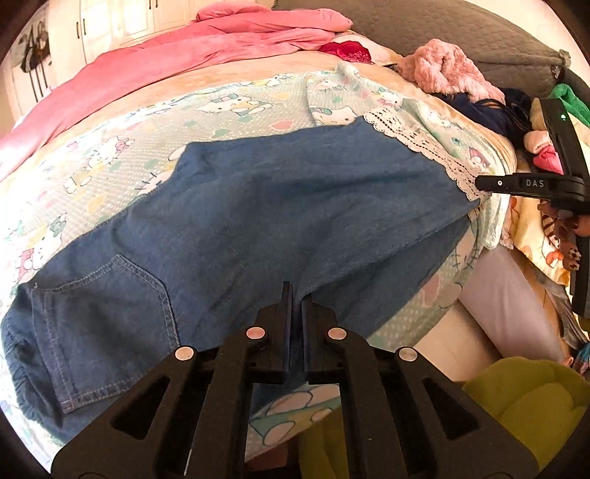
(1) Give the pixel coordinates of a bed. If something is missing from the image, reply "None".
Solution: [229, 77]
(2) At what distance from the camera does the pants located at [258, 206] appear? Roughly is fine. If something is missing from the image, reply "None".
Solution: 7 in
